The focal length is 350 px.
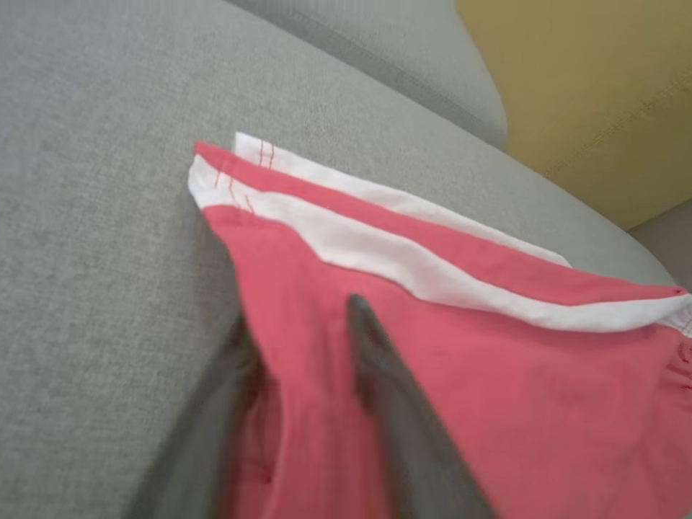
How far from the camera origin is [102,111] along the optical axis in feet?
0.444

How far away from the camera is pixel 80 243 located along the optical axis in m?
0.105

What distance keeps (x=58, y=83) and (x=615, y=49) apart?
2.343ft

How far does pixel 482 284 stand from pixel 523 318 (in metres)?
0.027

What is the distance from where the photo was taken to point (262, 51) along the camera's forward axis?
0.234m

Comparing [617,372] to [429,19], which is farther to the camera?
[429,19]

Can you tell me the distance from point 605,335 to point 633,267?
0.960 feet

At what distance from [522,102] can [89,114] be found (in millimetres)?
715

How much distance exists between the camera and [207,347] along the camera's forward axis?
0.113m

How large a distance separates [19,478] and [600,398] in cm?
22.5

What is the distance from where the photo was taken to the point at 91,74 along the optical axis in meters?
0.142

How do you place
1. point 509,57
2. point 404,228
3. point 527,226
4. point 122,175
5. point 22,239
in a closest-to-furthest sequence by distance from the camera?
point 22,239, point 122,175, point 404,228, point 527,226, point 509,57

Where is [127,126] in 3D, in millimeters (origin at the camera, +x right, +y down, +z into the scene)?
(-91, -56, 138)

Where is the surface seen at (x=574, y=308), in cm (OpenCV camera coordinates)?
(12.0, 2.6, 19.7)

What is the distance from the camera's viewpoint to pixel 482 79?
61.2 cm

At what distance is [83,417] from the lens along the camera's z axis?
0.086 m

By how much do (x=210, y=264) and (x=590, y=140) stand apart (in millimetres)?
644

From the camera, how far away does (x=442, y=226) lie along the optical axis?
195 millimetres

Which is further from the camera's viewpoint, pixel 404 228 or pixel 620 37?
pixel 620 37

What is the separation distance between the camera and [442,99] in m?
0.526

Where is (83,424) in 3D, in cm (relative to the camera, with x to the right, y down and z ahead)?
(-7.1, 4.5, 8.5)

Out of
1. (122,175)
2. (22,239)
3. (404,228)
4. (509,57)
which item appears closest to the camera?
(22,239)
